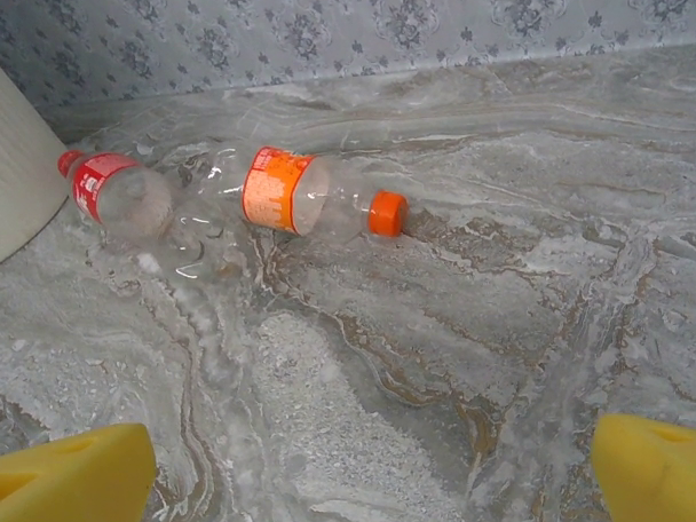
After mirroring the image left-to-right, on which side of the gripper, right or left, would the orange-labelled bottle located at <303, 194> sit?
Right
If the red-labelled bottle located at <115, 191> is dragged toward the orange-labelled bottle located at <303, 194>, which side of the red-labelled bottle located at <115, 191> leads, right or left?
Right
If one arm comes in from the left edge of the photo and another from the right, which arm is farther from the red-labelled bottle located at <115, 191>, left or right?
Right
